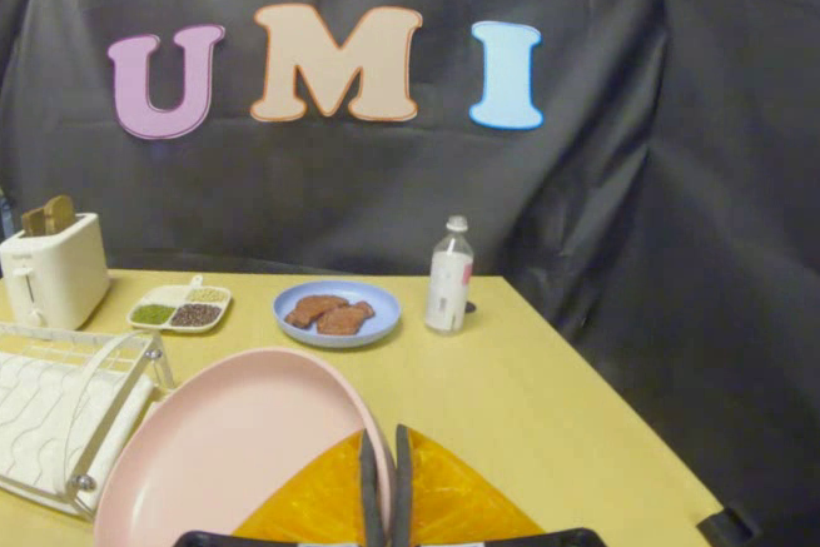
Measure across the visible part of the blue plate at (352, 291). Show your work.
True span ≈ 20.7 cm
Edges: (274, 314), (399, 314)
Span in pixels = 399 − 274 = 125 px
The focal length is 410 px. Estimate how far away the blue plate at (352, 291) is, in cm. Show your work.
Distance = focal length × true span / span in pixels = 410 × 20.7 / 125 = 67.9 cm
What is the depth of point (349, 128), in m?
0.82
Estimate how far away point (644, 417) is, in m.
0.87
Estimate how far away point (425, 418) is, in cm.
45.7
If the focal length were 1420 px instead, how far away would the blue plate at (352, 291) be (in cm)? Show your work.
Distance = focal length × true span / span in pixels = 1420 × 20.7 / 125 = 235.2 cm
